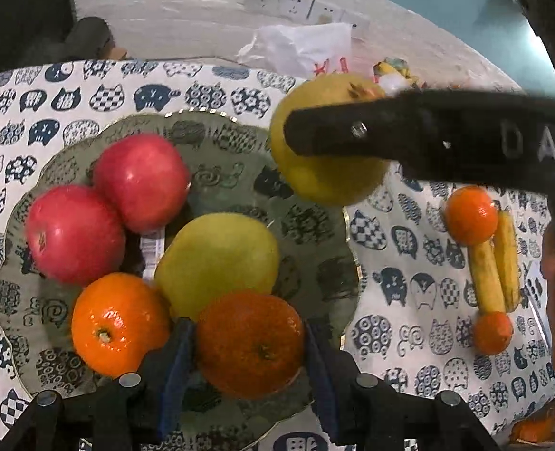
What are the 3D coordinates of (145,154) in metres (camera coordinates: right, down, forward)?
(-0.083, -0.047, 0.169)

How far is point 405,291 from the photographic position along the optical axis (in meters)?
0.24

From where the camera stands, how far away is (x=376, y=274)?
22.6cm

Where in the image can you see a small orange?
(470,215)

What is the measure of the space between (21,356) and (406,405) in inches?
8.81

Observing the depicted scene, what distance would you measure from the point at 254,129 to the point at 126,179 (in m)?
0.11

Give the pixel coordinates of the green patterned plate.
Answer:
(310, 224)

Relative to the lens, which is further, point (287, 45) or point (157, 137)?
point (287, 45)

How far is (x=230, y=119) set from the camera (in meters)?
0.22

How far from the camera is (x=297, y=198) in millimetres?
246

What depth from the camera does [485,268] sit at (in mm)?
275

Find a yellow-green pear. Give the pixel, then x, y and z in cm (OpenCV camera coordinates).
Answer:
[217, 262], at (-3.2, 2.0, 15.6)

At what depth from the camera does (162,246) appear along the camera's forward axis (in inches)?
8.29

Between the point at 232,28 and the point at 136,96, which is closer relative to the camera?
the point at 136,96

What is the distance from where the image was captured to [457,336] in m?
0.25

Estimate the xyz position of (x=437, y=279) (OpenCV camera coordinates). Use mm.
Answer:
(168, 52, 266)

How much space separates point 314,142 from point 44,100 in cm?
32.1

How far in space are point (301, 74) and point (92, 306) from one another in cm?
66.8

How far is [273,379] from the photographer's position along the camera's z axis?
9.3 cm

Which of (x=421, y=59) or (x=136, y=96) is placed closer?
(x=136, y=96)
